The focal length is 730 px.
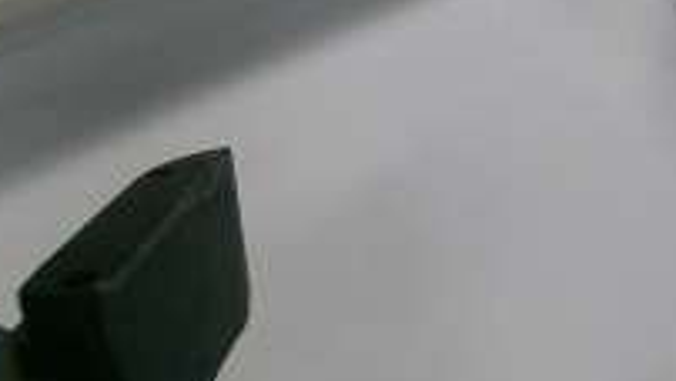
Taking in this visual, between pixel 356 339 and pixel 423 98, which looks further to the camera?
pixel 423 98

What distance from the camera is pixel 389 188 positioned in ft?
0.716

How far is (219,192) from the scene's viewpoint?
100 millimetres

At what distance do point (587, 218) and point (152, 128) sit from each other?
0.438 feet

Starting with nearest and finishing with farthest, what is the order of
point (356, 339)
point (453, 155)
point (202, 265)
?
point (202, 265) < point (356, 339) < point (453, 155)

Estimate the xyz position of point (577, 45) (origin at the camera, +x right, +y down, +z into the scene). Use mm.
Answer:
(87, -53, 257)

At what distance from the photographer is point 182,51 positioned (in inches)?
9.17

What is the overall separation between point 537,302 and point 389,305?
1.72 inches

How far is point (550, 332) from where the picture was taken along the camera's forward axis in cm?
20.1

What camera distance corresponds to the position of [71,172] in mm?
209

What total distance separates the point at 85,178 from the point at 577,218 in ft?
0.471

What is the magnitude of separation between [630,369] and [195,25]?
0.169 meters

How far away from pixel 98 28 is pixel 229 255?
0.152m

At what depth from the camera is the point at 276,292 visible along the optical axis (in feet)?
0.650

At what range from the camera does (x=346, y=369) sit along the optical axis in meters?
0.190

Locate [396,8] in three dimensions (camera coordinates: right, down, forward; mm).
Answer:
(21, -63, 253)

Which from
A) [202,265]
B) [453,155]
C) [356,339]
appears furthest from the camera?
[453,155]

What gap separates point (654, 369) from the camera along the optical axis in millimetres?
199

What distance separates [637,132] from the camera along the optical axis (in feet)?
0.791

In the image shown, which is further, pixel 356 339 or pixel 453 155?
pixel 453 155

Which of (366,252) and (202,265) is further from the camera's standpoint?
(366,252)

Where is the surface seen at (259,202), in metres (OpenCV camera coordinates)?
(-0.021, 0.004, 0.211)

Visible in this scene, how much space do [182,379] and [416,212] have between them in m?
0.135
